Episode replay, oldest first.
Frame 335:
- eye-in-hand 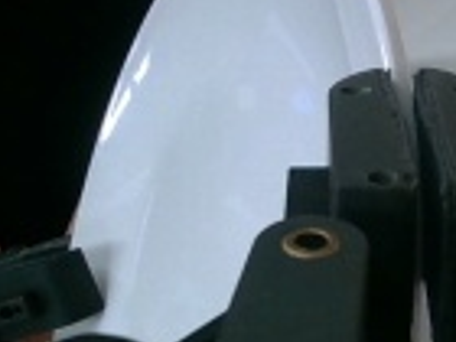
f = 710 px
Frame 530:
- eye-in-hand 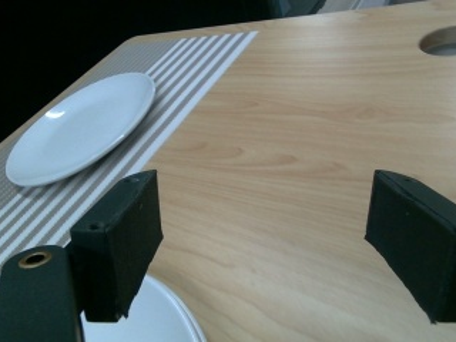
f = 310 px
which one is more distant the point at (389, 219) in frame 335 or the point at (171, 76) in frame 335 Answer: the point at (171, 76) in frame 335
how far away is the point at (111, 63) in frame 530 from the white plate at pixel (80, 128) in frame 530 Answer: about 19.7 cm
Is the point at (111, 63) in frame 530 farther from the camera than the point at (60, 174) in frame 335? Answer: no
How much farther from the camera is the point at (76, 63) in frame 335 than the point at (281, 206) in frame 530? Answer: 101.2 cm
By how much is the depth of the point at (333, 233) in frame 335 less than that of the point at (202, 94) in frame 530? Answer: 28.7 cm
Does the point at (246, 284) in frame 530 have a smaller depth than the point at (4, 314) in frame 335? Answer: yes
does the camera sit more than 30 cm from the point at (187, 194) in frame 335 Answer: no
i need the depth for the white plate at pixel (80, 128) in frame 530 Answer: about 41.5 cm
